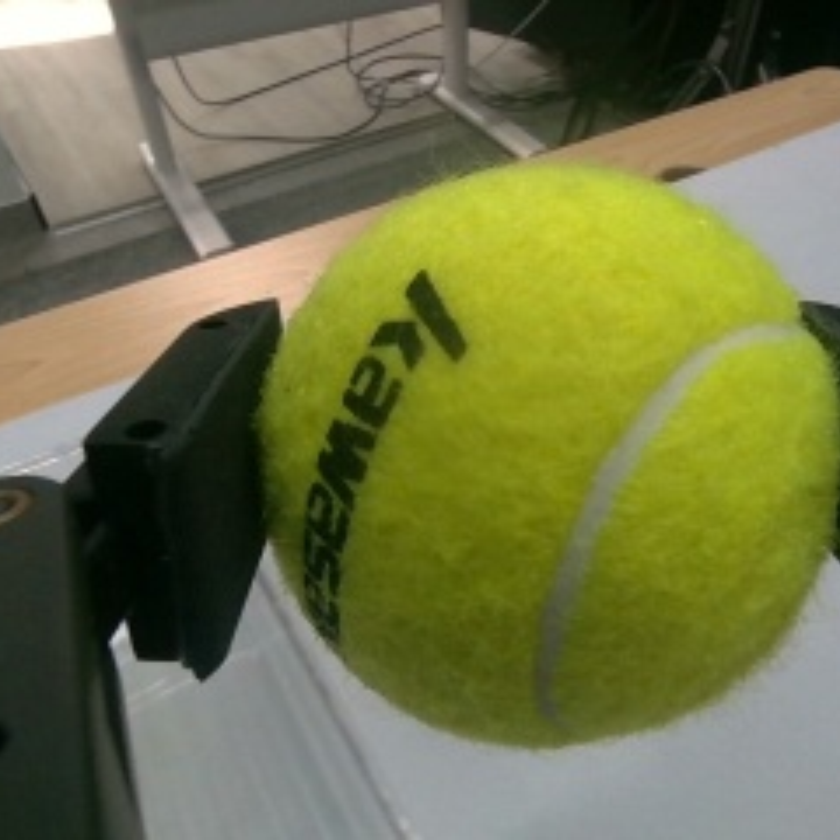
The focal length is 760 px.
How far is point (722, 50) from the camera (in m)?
1.488
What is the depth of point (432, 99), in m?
2.023
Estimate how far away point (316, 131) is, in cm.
189.3
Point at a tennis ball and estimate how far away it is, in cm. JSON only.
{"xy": [551, 411], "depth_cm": 7.1}
